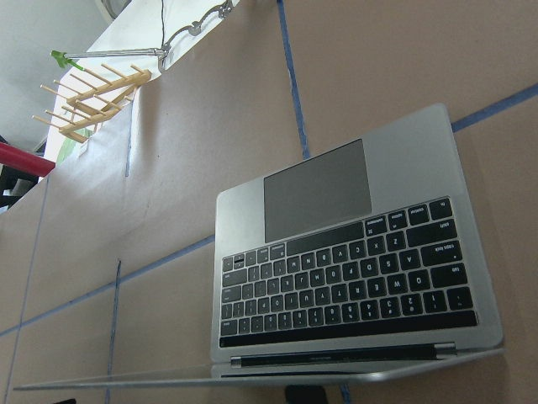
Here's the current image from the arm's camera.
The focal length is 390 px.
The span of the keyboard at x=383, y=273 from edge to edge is 10.6 cm.
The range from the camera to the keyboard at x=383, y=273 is 35.2 cm.
